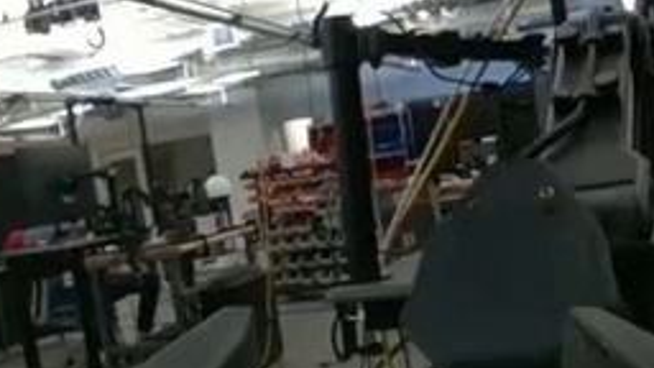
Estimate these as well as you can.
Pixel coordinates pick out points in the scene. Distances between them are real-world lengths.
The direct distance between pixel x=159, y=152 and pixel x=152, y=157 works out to 0.06 meters.
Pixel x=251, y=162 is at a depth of 5.44 meters.
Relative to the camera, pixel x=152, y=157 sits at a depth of 5.50 meters.
